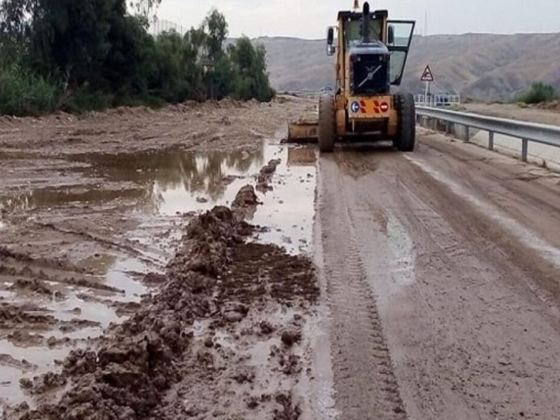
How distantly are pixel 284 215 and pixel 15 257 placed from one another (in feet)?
11.6

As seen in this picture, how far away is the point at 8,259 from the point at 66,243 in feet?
2.72

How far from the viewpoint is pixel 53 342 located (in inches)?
206

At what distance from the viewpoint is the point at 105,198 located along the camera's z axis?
1118 centimetres

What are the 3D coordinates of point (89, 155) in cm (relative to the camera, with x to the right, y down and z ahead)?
(-422, -122, 1744)

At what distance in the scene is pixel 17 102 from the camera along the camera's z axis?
30.0 meters

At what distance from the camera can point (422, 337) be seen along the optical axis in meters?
5.28

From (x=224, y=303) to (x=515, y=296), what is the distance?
2269 millimetres

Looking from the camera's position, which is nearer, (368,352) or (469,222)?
(368,352)

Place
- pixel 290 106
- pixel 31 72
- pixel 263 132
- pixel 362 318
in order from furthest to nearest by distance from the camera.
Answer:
pixel 290 106 → pixel 31 72 → pixel 263 132 → pixel 362 318

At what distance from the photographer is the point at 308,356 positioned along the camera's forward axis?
495 cm

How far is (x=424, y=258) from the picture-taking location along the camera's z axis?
24.4ft

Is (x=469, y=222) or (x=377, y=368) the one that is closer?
(x=377, y=368)

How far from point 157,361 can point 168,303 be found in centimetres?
122

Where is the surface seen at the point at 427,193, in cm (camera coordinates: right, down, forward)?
(215, -24, 1158)

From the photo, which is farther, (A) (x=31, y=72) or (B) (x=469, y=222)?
(A) (x=31, y=72)

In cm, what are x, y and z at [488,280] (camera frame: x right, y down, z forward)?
(175, 59, 666)

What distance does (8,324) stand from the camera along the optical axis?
558 centimetres

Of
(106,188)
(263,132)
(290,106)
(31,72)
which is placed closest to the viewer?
(106,188)

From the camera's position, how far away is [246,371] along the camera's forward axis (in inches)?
186

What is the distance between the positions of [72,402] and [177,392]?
0.62 metres

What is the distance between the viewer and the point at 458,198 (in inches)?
435

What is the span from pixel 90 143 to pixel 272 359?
16.5 meters
